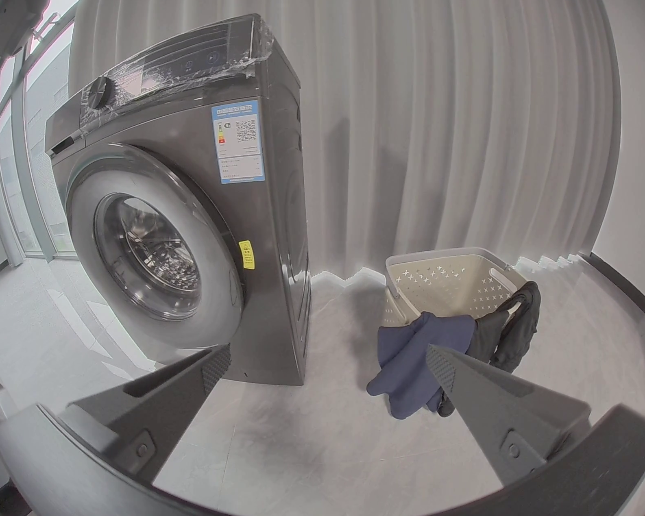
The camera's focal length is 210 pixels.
Determine whether the surface at [203, 102] is located at a distance greater than 9 centimeters from the camera.
(A) Yes (B) No

(A) Yes

Of the two, the surface at [456, 142] and the surface at [217, 393], which one is farther back?
(A) the surface at [217, 393] (B) the surface at [456, 142]

(B) the surface at [456, 142]

Work out how far the surface at [387, 89] is from the camera's viewpoint.
(A) 65 centimeters (B) 39 centimeters

(A) 65 centimeters

Can you tell how far the curtain at [453, 92] is from the camera?
(A) 31 centimeters (B) 108 centimeters (C) 201 centimeters (D) 58 centimeters

(D) 58 centimeters

What's the depth to the surface at [246, 75]?
(A) 10 centimeters (B) 5 centimeters (C) 39 centimeters (D) 20 centimeters

(D) 20 centimeters

